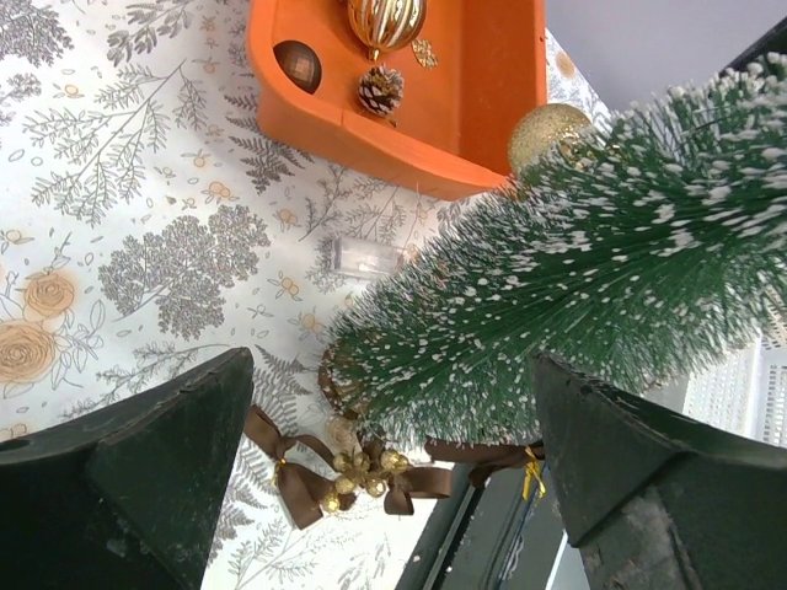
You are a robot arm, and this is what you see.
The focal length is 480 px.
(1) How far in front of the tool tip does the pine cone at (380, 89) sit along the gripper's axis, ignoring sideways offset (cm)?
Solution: 35.6 centimeters from the fingertips.
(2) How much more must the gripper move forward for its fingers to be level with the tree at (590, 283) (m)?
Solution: Roughly 0.012 meters.
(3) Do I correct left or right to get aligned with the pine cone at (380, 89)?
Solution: That's left.
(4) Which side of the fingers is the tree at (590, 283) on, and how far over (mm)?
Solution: Maybe 59 millimeters right.
